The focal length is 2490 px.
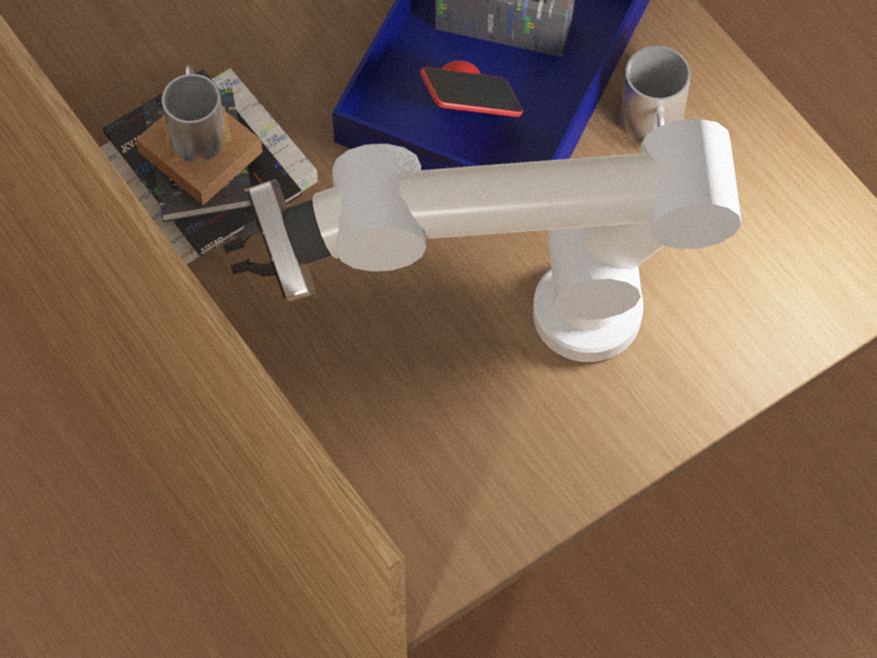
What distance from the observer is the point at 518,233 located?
3.305 m

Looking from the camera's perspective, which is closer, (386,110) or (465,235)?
(465,235)

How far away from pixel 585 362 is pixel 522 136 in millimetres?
349

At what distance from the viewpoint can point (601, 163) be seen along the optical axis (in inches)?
116.54

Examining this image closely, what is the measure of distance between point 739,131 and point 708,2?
1128 mm

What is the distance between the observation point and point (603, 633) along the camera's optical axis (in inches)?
153.70

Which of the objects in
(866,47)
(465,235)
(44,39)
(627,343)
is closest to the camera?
(465,235)

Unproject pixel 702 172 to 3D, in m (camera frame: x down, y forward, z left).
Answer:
(-0.183, 2.916, -0.309)

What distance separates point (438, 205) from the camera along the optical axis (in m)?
2.975

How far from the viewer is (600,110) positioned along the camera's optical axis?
339.5 centimetres

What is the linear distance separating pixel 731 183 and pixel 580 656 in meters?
1.177

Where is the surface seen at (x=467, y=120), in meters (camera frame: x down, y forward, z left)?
(-0.282, 3.383, -0.039)

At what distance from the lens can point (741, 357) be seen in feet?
10.564

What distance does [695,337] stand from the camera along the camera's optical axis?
127.30 inches

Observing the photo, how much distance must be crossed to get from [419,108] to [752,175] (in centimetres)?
46.0

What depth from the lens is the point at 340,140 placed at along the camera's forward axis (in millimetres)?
3358

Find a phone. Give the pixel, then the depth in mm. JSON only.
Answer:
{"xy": [471, 91], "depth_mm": 3294}

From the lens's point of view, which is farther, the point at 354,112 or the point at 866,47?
the point at 866,47
